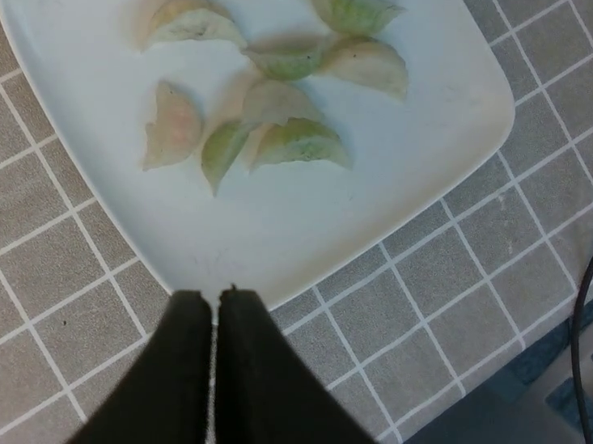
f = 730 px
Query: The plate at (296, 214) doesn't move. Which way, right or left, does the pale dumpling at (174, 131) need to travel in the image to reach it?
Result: Right
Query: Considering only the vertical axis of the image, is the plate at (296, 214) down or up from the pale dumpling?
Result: Down
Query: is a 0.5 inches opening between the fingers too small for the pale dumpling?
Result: Yes
